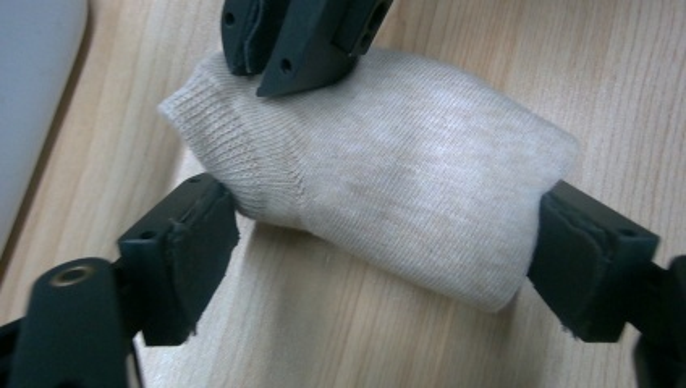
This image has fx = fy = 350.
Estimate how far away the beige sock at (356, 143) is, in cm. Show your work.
Physical span ≈ 7.4 cm
Opposite edges: (191, 78), (536, 215)
Apparent span = √((536 - 191)² + (215 - 78)²) = 371 px
Depth = focal length × physical span / apparent span = 350 × 7.4 / 371 = 7.0 cm
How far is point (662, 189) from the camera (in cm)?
9.8
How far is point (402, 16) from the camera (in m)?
0.114
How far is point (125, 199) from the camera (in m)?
0.112
